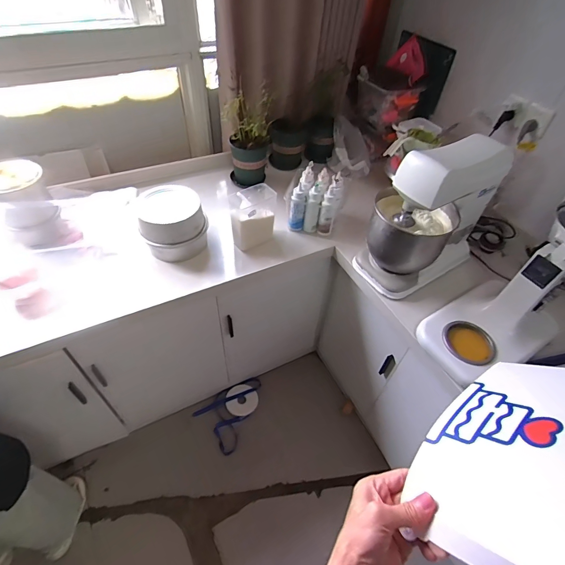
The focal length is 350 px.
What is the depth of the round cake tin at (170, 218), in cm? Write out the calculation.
Opposite edges: (136, 215), (204, 215)
True span ≈ 20.9 cm
Apparent span = 204 - 136 = 68 px
Depth = focal length * true span / apparent span = 350 * 20.9 / 68 = 107.6 cm
